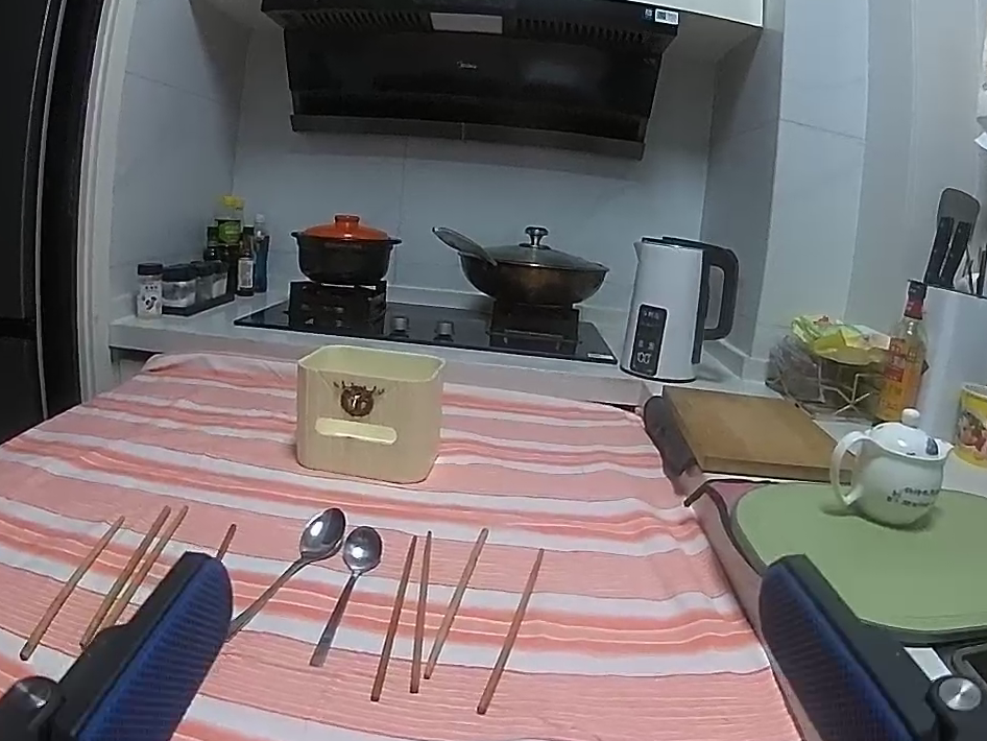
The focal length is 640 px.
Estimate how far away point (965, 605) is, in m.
0.385
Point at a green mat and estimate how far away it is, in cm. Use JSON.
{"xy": [922, 564], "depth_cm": 45.5}
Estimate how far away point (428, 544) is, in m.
0.595
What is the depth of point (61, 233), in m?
0.999
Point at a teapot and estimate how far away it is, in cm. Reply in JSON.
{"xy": [896, 475], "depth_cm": 50.8}
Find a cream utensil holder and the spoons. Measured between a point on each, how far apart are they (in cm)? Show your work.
Cream utensil holder: at (369, 414), depth ~ 71.2 cm
Spoons: at (321, 535), depth ~ 55.9 cm
Gap across the image ~ 10.2 cm
Depth gap = 71.2 - 55.9 = 15.3 cm
Total distance = sqrt(gap across the image**2 + depth gap**2) = sqrt(10.2**2 + 15.3**2) = 18.4 cm
